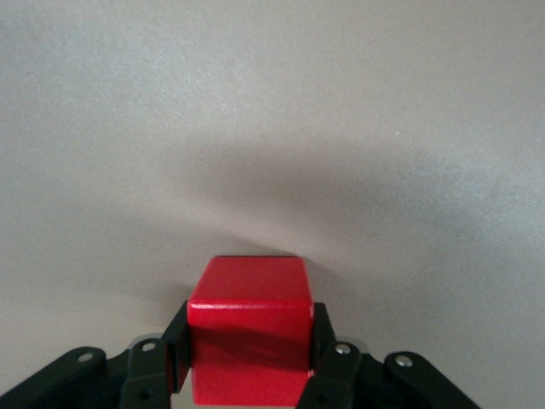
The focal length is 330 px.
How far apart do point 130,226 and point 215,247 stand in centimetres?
4.4

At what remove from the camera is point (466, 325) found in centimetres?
18.1

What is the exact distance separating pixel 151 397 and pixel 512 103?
0.189 metres

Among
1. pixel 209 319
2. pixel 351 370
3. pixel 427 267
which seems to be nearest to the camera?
pixel 351 370

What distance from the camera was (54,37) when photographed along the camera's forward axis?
0.487 ft

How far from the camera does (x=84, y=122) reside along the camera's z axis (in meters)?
0.157

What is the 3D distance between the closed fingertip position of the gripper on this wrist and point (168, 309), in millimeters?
50

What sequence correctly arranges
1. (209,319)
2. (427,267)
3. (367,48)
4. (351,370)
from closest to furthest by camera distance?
(351,370)
(209,319)
(367,48)
(427,267)

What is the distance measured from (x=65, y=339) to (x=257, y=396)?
120mm

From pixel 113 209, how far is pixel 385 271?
14.4cm

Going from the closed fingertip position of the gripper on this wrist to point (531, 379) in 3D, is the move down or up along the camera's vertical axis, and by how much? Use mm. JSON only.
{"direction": "down", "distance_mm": 36}

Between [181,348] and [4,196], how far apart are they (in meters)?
0.121

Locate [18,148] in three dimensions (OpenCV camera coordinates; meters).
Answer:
(-0.125, -0.029, 0.159)

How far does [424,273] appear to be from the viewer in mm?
174

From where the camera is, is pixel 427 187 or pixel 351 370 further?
pixel 427 187

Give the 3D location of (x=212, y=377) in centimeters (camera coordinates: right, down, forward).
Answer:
(-2.5, 6.9, 13.3)

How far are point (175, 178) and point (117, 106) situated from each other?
0.140 feet

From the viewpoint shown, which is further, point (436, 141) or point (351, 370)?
point (436, 141)

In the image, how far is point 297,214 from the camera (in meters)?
0.167

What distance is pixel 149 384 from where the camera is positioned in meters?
0.089

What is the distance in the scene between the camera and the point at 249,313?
12.7cm

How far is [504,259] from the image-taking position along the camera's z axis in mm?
173

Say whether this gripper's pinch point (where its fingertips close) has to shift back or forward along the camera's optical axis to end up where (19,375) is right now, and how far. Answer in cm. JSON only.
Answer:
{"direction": "forward", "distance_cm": 2.2}

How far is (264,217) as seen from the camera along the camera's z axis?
16.7cm

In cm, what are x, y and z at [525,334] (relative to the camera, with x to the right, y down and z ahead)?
(14.0, 7.0, 18.2)

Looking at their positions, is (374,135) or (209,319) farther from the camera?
(374,135)

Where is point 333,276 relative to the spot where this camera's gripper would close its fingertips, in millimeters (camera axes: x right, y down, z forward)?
(41, -26, 10)
